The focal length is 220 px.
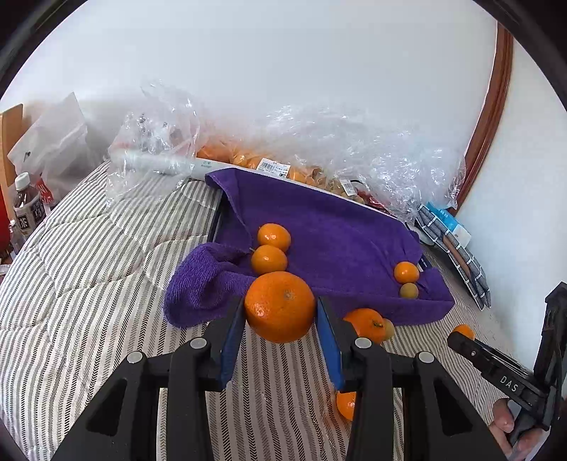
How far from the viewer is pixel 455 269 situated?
42.2cm

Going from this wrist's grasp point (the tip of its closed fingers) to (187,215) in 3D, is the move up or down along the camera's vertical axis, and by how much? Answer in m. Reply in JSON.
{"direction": "up", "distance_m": 0.072}

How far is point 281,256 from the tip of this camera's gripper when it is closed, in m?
0.074

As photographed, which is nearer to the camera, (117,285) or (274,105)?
(117,285)

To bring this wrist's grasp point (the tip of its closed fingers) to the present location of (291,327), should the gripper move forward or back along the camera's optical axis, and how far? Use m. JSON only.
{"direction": "back", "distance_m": 0.029}

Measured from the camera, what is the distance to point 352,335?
80 mm

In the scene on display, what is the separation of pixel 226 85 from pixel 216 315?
1.410 feet

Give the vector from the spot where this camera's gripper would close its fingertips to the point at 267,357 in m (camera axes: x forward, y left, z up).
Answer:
(0.022, 0.009, -0.051)

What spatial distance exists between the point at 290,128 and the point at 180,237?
0.321 metres

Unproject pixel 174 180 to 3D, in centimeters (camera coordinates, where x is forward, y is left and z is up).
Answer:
(29.4, 16.1, 10.0)

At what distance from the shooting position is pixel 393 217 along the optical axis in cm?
37.8

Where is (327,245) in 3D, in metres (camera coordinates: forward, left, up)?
(0.285, -0.063, 0.001)

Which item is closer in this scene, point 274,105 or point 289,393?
point 289,393

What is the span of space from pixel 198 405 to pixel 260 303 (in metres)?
0.062

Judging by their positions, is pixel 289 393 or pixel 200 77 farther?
pixel 200 77

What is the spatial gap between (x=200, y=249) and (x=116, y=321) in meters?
0.091

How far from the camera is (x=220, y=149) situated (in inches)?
15.03

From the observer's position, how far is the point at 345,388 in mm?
61

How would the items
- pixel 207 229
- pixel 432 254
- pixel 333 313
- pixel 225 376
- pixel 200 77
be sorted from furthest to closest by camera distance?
pixel 432 254 → pixel 200 77 → pixel 207 229 → pixel 333 313 → pixel 225 376

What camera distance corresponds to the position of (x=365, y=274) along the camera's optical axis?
26.5cm

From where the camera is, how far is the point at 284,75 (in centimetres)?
35.1

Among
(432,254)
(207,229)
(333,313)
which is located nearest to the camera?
(333,313)

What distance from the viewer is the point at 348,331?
0.082 meters

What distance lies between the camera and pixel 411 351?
194 mm

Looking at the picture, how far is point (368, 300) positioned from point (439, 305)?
13.2cm

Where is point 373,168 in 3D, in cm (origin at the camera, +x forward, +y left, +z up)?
(42.9, -20.7, 17.1)

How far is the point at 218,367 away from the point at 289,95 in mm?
477
